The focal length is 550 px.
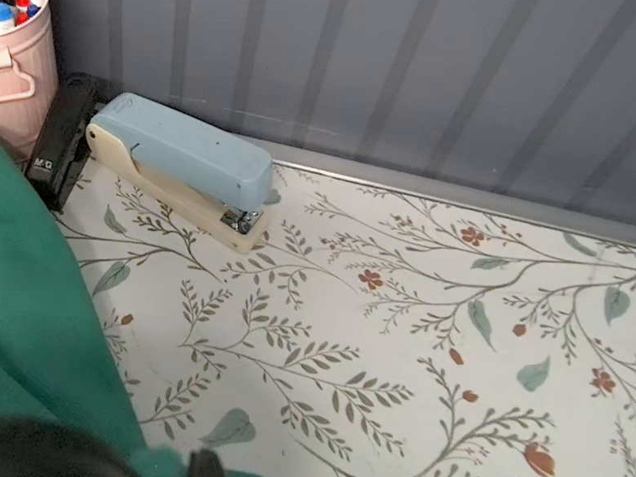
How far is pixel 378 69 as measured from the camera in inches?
17.13

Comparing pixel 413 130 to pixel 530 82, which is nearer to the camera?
pixel 530 82

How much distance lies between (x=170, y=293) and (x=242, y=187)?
8.3cm

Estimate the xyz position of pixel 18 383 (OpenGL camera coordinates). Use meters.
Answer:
(-0.163, -0.076, -0.277)

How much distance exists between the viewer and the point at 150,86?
0.46 meters

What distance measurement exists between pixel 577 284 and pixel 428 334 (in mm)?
124

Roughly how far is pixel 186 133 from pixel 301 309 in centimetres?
13.5

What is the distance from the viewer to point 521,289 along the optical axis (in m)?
0.44

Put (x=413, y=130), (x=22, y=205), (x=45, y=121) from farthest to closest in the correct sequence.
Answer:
(x=413, y=130) → (x=45, y=121) → (x=22, y=205)

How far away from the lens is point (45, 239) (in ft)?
1.04

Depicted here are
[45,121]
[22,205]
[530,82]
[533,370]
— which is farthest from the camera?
[530,82]

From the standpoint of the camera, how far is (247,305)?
1.224 feet

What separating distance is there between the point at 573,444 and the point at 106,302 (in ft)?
0.94

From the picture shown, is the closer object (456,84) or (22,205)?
(22,205)

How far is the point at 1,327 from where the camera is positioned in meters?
0.29

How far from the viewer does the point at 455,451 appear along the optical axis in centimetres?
36.1

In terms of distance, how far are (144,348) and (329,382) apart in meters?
0.12

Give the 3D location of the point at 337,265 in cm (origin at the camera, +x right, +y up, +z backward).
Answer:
(0.9, -1.6, -41.1)

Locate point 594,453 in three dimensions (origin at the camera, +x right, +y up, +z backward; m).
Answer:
(0.147, -0.110, -0.385)

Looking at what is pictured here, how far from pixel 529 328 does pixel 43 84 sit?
368mm

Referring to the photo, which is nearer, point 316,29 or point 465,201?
point 316,29

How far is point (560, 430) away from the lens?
38.7cm

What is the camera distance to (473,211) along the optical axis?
0.48 m
